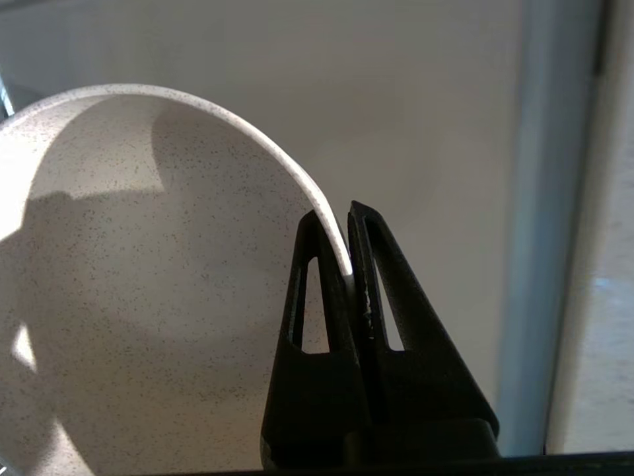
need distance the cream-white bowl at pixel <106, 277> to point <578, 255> 8.1 inches
